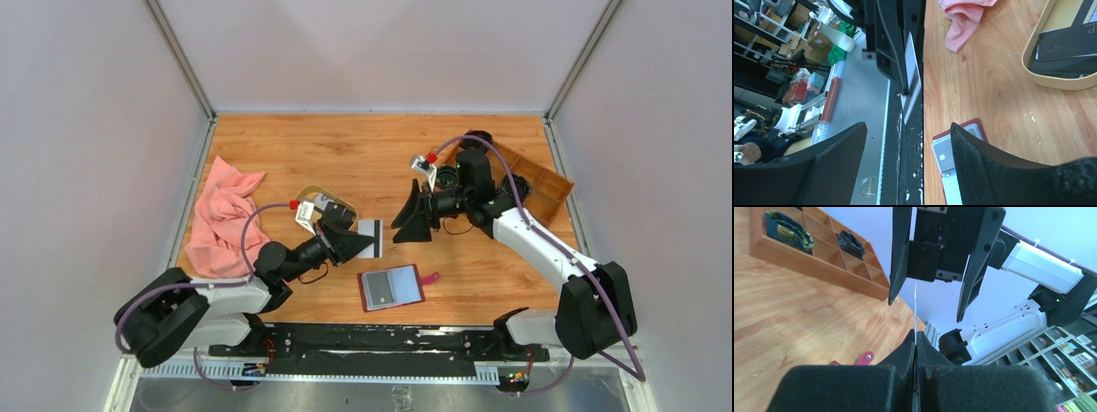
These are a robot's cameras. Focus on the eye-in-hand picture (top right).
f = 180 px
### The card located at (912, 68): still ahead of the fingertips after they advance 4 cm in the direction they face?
yes

